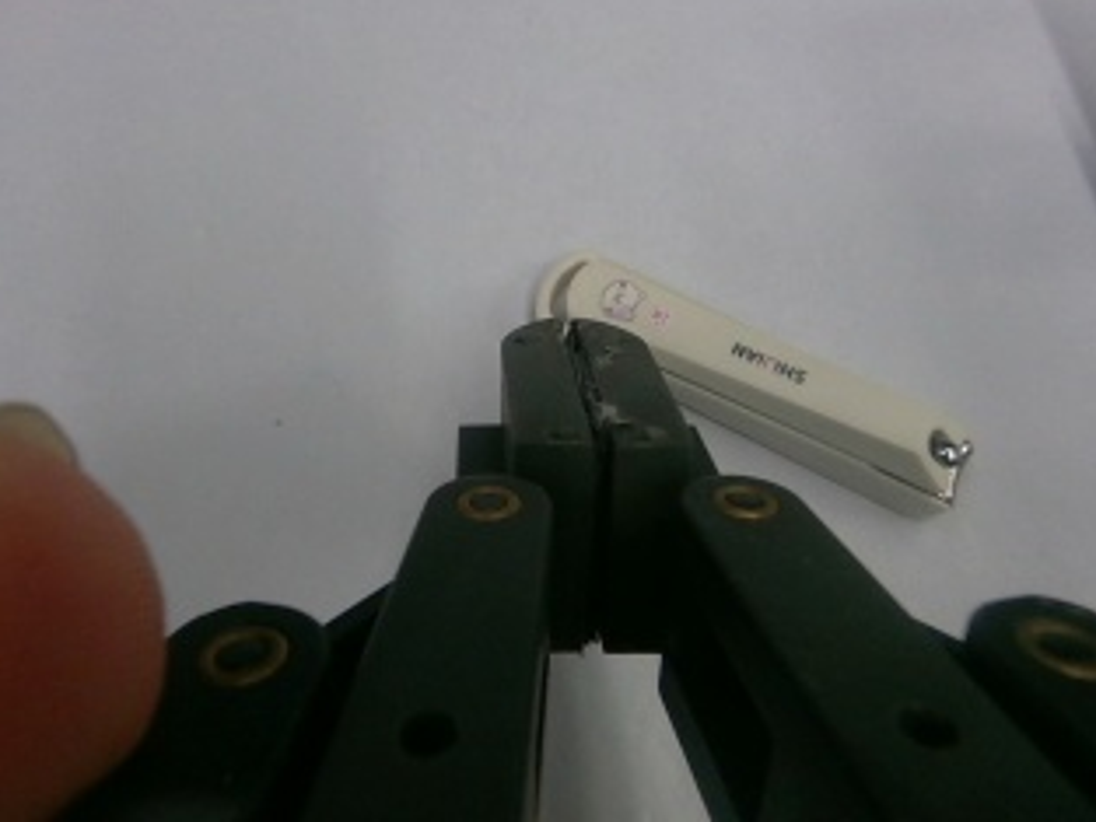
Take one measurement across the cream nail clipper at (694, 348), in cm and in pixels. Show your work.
Physical size: about 7.0 cm
Endpoints: (546, 274), (956, 479)
Size in the image = sqrt((956 - 546)^2 + (479 - 274)^2) = 458 px
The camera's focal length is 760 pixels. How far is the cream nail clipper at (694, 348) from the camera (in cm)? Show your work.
Depth = focal length * physical size / size in the image = 760 * 7.0 / 458 = 11.6 cm
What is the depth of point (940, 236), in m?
0.136
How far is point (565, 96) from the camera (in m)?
0.143
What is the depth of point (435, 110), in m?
0.141
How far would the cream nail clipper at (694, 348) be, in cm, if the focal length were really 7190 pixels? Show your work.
Depth = focal length * physical size / size in the image = 7190 * 7.0 / 458 = 109.9 cm
